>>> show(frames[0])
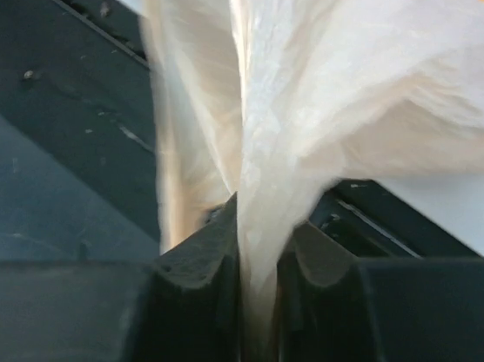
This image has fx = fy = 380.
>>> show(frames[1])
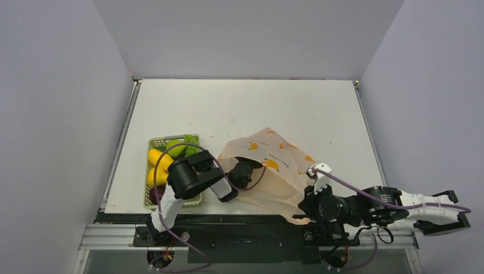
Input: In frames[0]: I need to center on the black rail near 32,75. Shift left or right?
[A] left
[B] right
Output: A
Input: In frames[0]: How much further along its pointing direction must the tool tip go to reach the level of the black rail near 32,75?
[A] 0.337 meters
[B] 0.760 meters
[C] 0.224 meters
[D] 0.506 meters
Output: C
